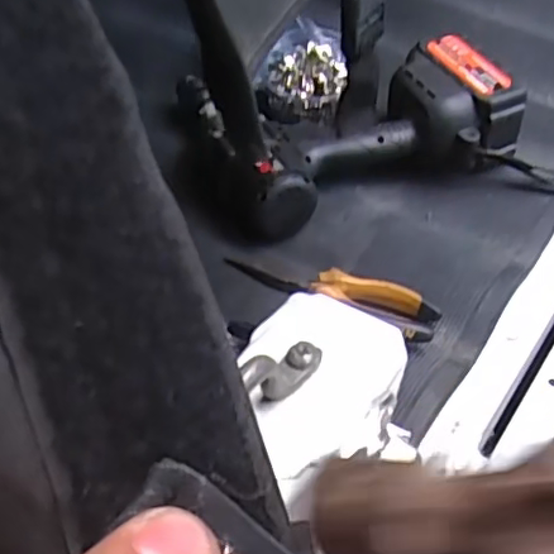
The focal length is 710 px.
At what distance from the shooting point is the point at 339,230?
0.575 metres

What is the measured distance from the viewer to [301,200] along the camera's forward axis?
0.547 m

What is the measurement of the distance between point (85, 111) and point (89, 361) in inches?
1.48

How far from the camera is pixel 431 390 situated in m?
0.476

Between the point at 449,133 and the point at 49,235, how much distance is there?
0.524 metres

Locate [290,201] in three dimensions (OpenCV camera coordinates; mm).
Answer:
(10, -57, 543)

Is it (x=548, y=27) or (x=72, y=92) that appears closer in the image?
(x=72, y=92)

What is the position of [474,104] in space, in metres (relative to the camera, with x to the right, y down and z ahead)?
(0.159, -0.138, 0.575)

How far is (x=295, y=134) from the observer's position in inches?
23.26

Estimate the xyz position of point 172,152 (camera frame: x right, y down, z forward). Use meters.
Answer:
(-0.092, -0.110, 0.634)

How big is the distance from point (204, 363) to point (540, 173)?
1.803ft

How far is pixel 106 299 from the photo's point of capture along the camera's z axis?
0.363 ft

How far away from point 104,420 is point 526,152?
2.040ft

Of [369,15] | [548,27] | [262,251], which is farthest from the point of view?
[548,27]

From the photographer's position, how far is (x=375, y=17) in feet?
1.184

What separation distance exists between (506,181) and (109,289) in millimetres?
553

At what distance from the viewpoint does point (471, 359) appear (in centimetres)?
49.9

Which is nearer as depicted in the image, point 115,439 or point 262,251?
point 115,439

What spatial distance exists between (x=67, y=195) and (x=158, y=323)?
2.6 cm

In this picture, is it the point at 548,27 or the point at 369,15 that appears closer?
the point at 369,15

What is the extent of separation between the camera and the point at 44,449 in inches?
4.15

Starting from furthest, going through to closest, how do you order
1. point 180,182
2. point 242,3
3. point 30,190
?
point 180,182 → point 242,3 → point 30,190

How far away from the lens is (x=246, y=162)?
546 mm
